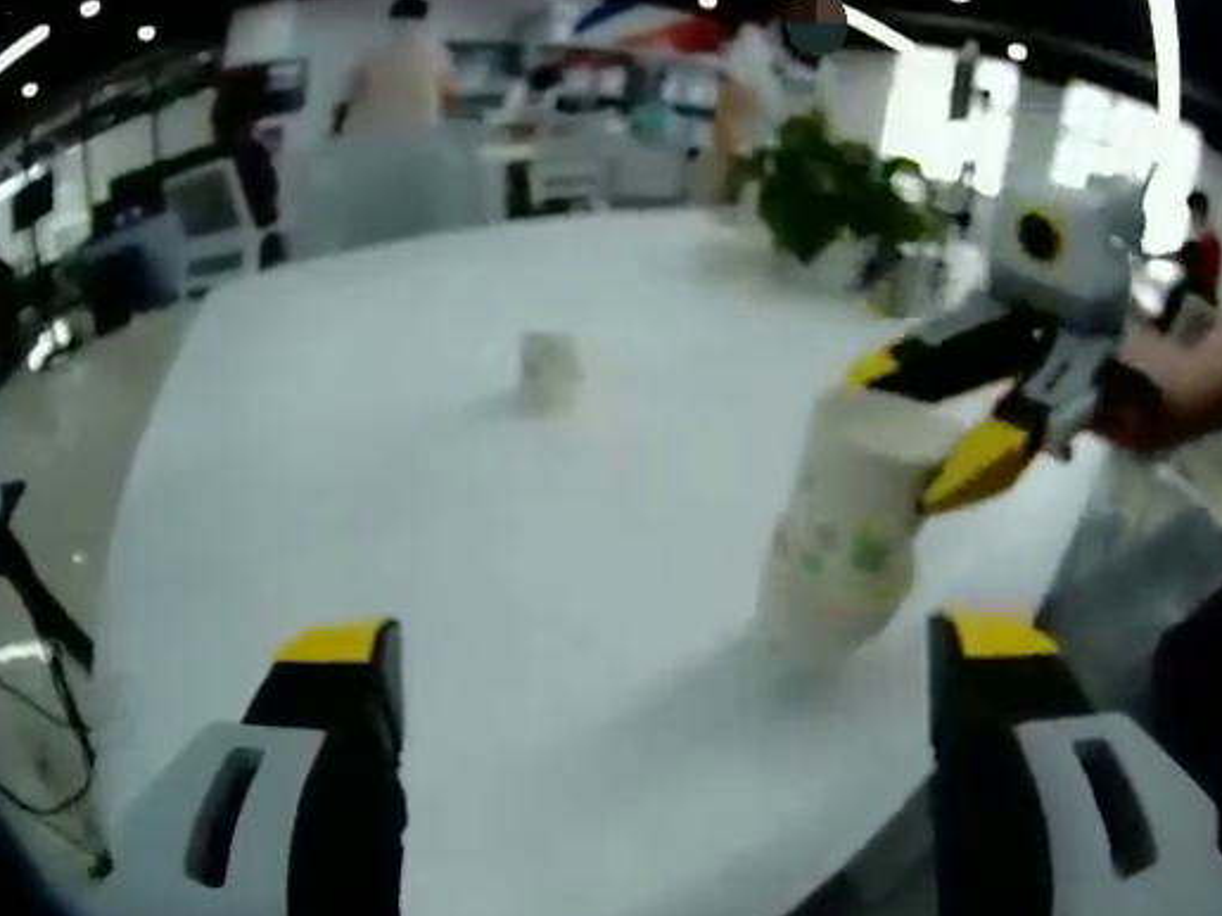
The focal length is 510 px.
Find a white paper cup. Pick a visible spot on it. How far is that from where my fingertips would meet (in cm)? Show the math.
Where the fingertips would meet: pixel (642, 603), depth ≈ 12.4 cm
White paper cup: pixel (549, 357), depth ≈ 43.9 cm
Ahead = object depth − fingertip depth = 43.9 − 12.4 = 31.5 cm
Right of the fingertips ≈ -8.8 cm
Down from the fingertips ≈ -9.6 cm
Straight-line distance = √(ahead² + right² + down²) = √(31.5² + (-8.8)² + (-9.6)²) = 34.1 cm
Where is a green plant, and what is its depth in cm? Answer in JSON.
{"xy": [824, 186], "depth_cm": 68.8}
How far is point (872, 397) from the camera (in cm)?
20.7
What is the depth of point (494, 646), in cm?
26.6
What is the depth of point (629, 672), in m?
0.262
